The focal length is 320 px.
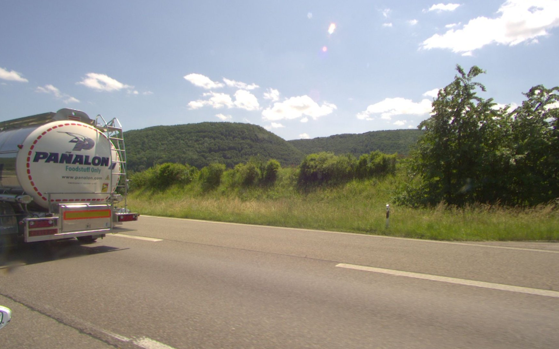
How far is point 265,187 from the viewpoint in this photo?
34.6 m

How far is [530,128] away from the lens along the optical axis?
50.6ft

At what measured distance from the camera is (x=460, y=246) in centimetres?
893

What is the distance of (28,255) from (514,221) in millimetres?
15885

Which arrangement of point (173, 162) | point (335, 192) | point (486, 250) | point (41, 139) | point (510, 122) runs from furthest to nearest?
point (173, 162)
point (335, 192)
point (510, 122)
point (486, 250)
point (41, 139)

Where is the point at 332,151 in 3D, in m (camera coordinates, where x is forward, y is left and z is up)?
(32.81, -5.47, 2.26)

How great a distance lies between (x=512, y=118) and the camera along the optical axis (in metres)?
17.0

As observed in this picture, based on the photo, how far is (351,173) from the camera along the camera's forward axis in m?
30.8

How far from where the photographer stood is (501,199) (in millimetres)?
16776

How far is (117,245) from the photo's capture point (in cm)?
847

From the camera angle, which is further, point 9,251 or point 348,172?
point 348,172

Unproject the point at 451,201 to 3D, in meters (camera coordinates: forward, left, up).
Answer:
(17.94, -9.98, -1.52)

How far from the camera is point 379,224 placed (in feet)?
38.8

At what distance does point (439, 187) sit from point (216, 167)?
2631 cm

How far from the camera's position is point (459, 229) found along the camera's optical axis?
10734 millimetres

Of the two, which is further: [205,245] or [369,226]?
[369,226]

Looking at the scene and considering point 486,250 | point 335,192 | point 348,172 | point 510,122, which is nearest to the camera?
point 486,250

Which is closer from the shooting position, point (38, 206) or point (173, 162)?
point (38, 206)

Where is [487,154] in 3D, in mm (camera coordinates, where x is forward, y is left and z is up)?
(15811, -10603, 980)

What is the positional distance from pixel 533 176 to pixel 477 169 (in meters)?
2.50

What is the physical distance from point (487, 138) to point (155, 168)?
4254 cm

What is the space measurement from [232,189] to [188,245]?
27763 millimetres

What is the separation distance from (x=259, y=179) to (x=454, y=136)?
20948mm
